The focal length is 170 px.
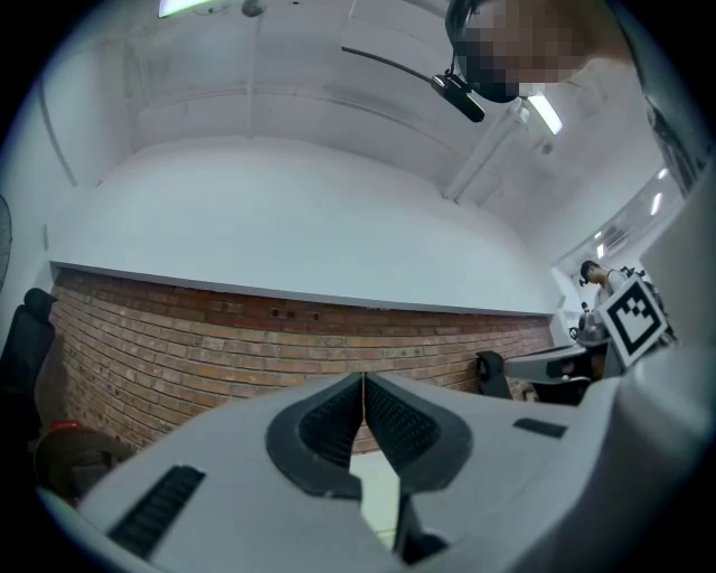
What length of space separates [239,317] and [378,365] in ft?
2.216

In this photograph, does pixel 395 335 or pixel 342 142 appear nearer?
pixel 395 335

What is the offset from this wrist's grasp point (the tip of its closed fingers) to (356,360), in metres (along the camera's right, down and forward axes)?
(-0.027, 0.284, 0.619)

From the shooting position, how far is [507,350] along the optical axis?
3.424ft

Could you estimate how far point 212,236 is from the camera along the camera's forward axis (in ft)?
2.066

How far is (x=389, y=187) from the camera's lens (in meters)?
1.300

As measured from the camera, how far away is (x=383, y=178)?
1.346 m

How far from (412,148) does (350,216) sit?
127.4 cm

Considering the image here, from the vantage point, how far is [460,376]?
0.834 m

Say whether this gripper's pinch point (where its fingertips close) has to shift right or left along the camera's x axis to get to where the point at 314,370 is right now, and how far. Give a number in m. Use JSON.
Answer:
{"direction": "left", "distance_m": 0.201}

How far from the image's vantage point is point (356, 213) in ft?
3.266

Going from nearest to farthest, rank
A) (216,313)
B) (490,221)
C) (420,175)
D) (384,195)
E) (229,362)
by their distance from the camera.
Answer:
(229,362), (216,313), (384,195), (420,175), (490,221)

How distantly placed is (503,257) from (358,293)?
1.740 m

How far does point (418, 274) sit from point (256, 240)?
856 mm

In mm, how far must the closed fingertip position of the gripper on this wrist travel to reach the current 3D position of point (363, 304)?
673

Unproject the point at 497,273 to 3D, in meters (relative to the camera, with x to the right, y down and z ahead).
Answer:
(1.216, -0.122, 1.246)

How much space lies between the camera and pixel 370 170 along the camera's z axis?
4.447 ft

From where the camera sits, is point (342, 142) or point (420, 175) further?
point (420, 175)

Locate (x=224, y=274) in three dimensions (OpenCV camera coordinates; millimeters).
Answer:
(-563, -52, 582)

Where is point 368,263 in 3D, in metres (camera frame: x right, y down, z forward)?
(0.041, -0.120, 0.834)

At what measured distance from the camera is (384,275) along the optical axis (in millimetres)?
829

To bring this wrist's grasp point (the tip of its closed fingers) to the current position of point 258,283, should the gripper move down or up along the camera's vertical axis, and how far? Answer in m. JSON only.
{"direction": "up", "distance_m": 0.068}

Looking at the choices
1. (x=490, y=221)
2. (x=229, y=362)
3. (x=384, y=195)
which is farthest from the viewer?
(x=490, y=221)

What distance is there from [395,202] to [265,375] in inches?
53.88

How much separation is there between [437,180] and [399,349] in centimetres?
197.7

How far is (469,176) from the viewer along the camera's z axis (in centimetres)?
140.9

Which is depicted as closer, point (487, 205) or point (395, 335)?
point (395, 335)
